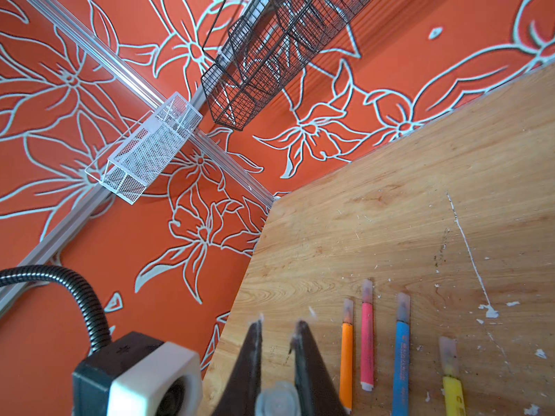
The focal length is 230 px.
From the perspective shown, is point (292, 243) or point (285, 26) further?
point (292, 243)

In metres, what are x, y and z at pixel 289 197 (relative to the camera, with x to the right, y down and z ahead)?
(0.040, -0.036, 0.787)

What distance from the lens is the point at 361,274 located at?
39.9 cm

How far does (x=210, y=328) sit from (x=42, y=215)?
457mm

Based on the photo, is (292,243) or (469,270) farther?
(292,243)

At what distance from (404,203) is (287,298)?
0.294 m

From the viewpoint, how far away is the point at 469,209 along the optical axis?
0.324 metres

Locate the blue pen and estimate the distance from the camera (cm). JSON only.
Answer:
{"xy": [402, 360], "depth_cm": 27.6}

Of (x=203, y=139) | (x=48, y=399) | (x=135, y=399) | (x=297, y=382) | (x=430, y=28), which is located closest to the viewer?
(x=297, y=382)

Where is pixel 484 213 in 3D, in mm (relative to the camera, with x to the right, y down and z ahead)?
(274, 6, 307)

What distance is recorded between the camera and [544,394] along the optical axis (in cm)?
19.8

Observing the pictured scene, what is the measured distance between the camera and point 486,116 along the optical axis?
1.268ft

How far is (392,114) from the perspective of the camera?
0.527m

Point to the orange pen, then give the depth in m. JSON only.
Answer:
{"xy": [346, 363], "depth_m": 0.323}

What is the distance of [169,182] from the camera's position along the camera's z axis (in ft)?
2.252

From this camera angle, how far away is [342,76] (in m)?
0.504

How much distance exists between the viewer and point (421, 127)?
49.9 centimetres

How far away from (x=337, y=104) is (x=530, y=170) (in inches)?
14.39

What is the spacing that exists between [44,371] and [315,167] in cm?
73.5
